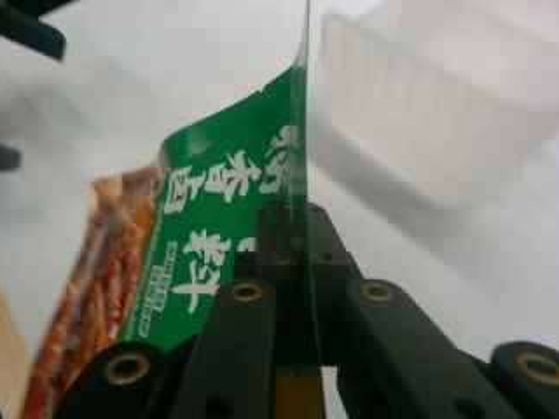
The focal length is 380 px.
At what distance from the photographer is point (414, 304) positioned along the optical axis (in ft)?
0.227

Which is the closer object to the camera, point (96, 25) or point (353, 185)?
point (353, 185)

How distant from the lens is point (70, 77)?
0.329 metres

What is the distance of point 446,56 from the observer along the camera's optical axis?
0.893ft

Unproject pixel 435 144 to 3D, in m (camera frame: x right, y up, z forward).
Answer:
(0.082, 0.035, 0.207)

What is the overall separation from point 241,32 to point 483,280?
282 mm

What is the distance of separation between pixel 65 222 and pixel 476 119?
0.824ft

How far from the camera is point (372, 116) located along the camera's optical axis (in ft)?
0.770

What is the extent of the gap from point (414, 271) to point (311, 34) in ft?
0.758

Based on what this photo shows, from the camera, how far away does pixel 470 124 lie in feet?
0.585

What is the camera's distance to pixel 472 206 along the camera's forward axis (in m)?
0.241

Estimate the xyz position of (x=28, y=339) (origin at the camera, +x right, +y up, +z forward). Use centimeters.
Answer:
(-14.6, -7.6, 21.1)

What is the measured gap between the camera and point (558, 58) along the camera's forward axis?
0.221m

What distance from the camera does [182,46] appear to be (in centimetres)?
34.3

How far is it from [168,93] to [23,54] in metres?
0.168

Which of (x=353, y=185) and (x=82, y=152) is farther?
(x=82, y=152)

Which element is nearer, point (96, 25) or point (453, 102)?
point (453, 102)
